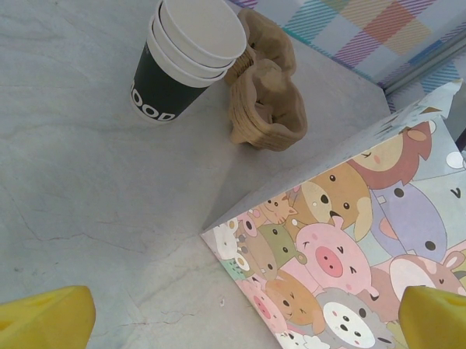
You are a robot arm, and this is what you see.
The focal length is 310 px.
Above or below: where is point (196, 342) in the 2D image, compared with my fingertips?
below
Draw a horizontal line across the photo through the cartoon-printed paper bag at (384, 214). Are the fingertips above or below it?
below
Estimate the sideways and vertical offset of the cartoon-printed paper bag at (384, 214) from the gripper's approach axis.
right: 3.4 in, down: 1.0 in
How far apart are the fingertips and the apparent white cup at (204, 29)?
10.2 in
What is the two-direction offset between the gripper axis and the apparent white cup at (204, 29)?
left: 1.4 in, up: 3.2 in
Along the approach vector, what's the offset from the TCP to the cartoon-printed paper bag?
3.8 in
